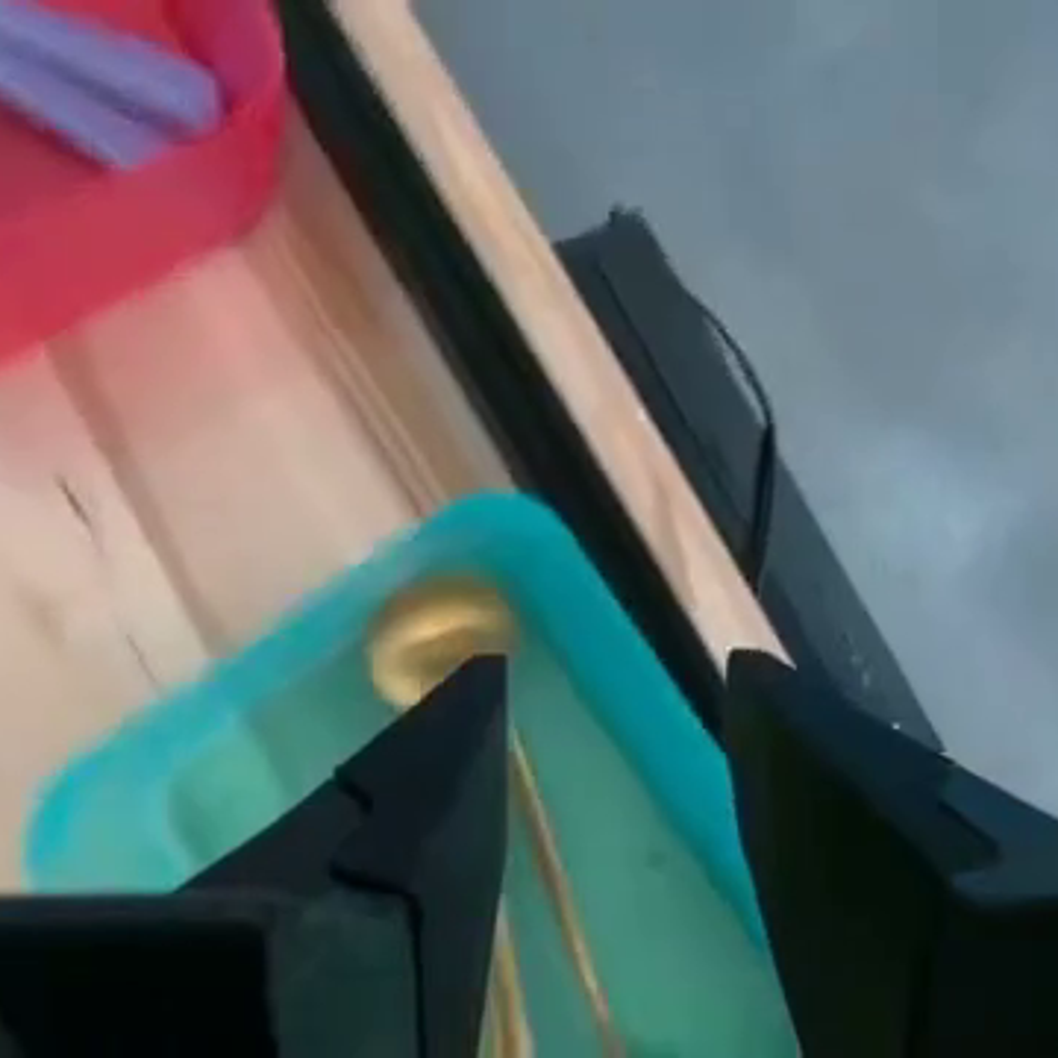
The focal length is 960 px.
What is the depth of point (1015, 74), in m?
1.349
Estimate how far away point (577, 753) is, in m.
0.261
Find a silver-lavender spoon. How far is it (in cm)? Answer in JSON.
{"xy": [16, 60], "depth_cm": 25.8}
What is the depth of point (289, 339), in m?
0.271
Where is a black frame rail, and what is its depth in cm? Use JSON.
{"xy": [459, 324], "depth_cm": 27.3}
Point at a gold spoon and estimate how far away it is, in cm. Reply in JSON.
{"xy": [439, 636], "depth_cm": 23.7}
